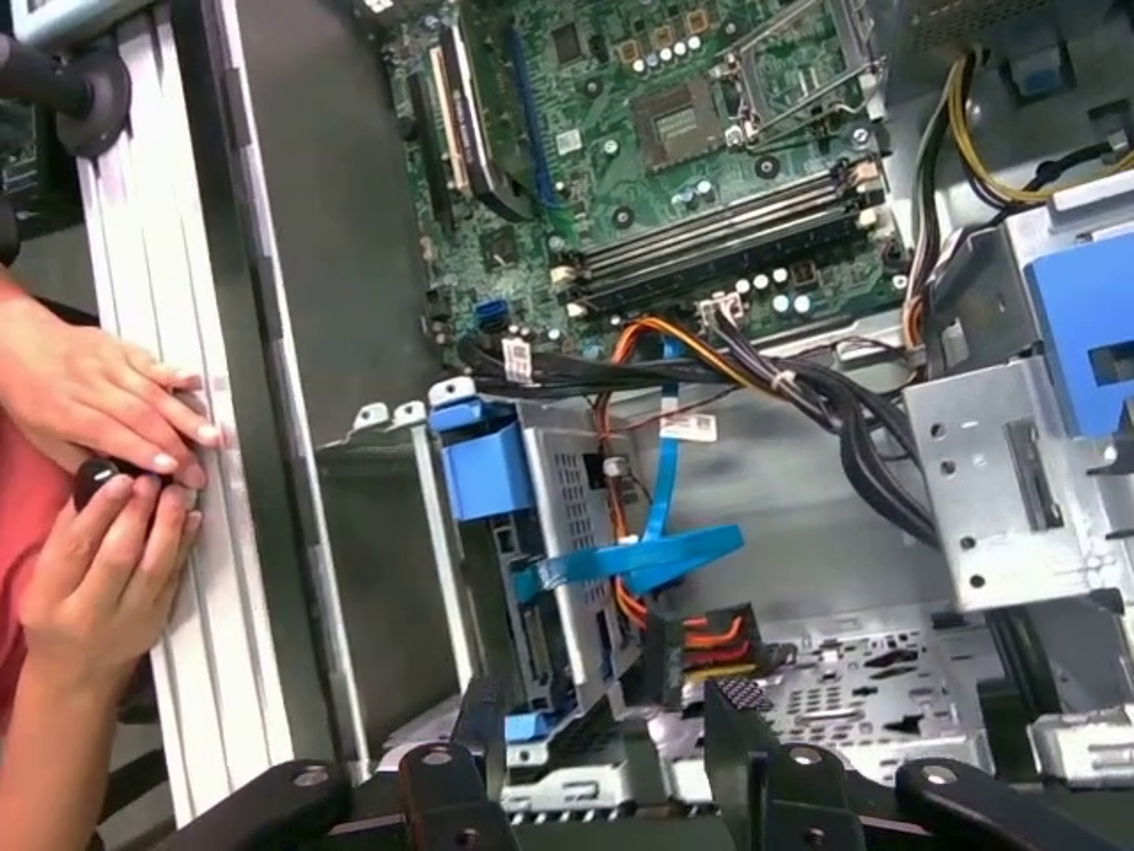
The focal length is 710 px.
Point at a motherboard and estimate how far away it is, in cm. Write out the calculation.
Location: (621, 160)
Endpoints: (413, 192), (876, 138)
Apparent size = sqrt((876 - 413)^2 + (192 - 138)^2) = 466 px
True size ≈ 25.3 cm
Depth = focal length * true size / apparent size = 710 * 25.3 / 466 = 38.5 cm
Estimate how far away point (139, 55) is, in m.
0.531
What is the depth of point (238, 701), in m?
0.479
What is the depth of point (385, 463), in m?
0.334
